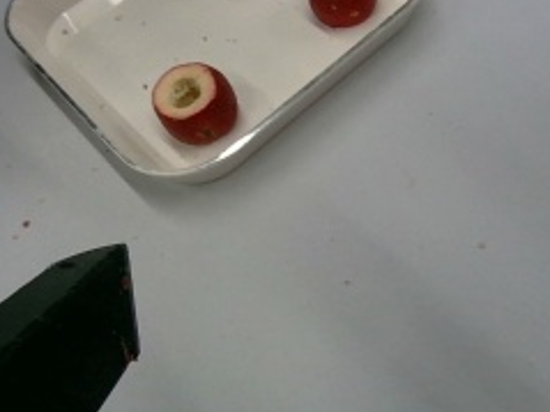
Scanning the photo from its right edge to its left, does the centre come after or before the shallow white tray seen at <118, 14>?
Before
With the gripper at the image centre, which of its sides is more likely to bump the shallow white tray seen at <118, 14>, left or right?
Left
